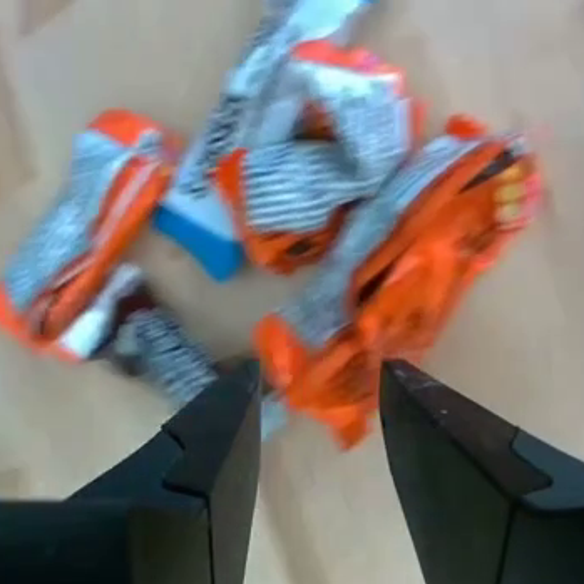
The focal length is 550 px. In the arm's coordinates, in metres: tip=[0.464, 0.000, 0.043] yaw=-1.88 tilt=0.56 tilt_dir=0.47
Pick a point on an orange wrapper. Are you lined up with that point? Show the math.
Orange wrapper: at (395, 293)
Where the gripper would land: (361, 379)
Error right in the image ≈ 0.009 m
Error up in the image ≈ 0.020 m
Image right, in the arm's axes = (cos(yaw), sin(yaw)) = (cos(-1.88), sin(-1.88)) = (-0.304, -0.953)
Image up, in the arm's axes = (-sin(yaw), cos(yaw)) = (0.953, -0.304)
Move = error right × image right + error up × image up = 0.009 × (-0.304, -0.953) + 0.020 × (0.953, -0.304) = (0.016, -0.015) m
Goal = tip + move = (0.464, 0.000) + (0.016, -0.015) = (0.480, -0.015) m
Distance to move = √(0.016² + (-0.015)²) = 0.022 m
Lined up (within 0.02 m)? 0.022 ≥ 0.02, so no
